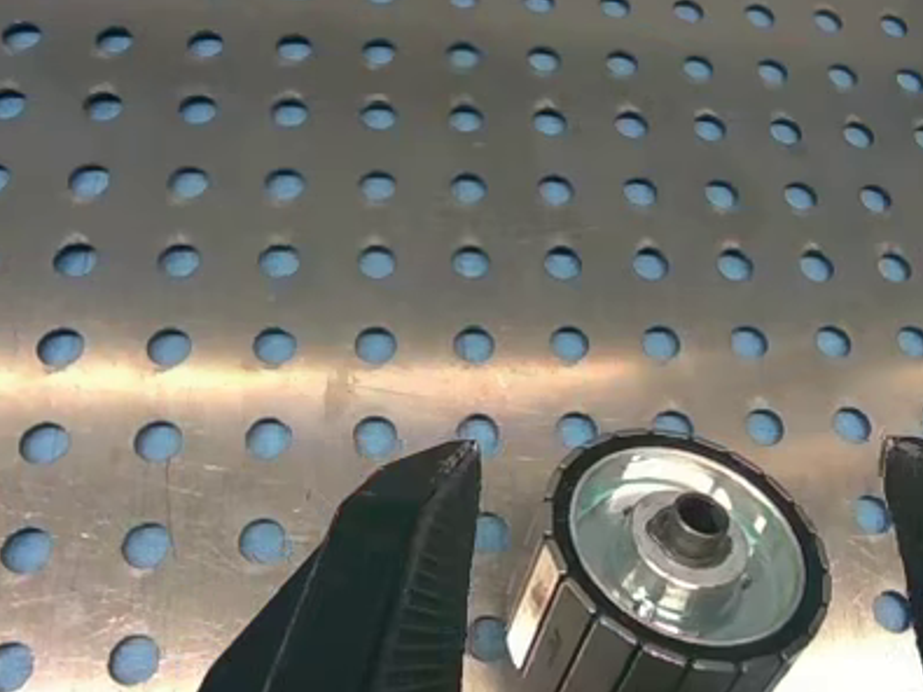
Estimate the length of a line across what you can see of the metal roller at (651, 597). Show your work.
True span ≈ 3.9 cm
Opposite edges: (545, 516), (770, 688)
Span in pixels = sqrt((770 - 545)^2 + (688 - 516)^2) = 283 px
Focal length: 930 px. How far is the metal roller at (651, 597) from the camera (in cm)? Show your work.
Distance from the camera = focal length * true span / span in pixels = 930 * 3.9 / 283 = 12.8 cm
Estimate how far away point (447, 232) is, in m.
0.181
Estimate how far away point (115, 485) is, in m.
0.148
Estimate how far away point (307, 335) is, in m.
0.166
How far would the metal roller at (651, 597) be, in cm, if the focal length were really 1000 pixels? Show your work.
Distance from the camera = focal length * true span / span in pixels = 1000 * 3.9 / 283 = 13.8 cm
